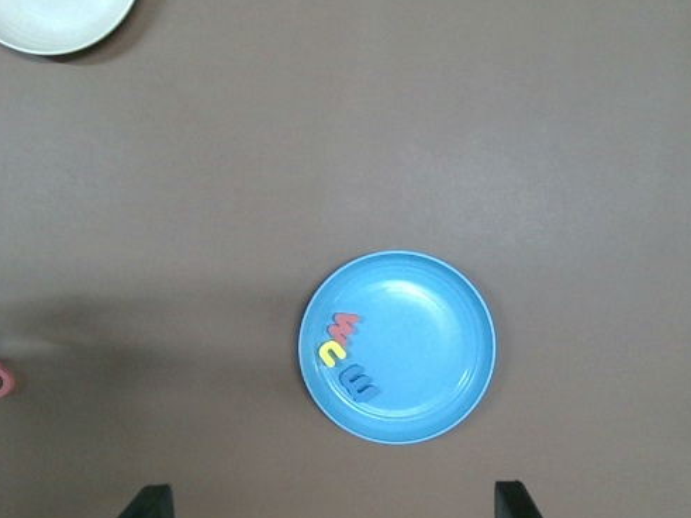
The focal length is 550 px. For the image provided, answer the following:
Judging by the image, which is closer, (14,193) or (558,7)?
(558,7)

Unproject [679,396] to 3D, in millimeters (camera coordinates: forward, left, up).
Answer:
(545, -351, -144)

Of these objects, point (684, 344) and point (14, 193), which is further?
point (14, 193)

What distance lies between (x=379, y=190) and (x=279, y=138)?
0.114 metres

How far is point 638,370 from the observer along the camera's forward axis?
547 mm

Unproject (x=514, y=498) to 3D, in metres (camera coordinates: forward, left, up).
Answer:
(0.129, -0.042, -0.059)

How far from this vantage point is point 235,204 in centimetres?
56.9

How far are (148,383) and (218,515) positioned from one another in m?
0.163

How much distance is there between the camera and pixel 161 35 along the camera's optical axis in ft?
1.868

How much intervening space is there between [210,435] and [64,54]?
412 millimetres

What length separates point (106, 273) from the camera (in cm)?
58.0

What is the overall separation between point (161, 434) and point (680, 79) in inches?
25.55

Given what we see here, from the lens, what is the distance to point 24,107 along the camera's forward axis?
0.580m

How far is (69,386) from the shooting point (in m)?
0.587

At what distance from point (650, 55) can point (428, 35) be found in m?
0.223

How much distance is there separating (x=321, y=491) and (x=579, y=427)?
11.13 inches

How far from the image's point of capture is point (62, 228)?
1.908ft

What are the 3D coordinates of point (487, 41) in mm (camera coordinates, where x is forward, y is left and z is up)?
(548, -142, 216)

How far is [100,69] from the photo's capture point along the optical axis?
1.885ft

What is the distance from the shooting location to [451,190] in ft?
1.820
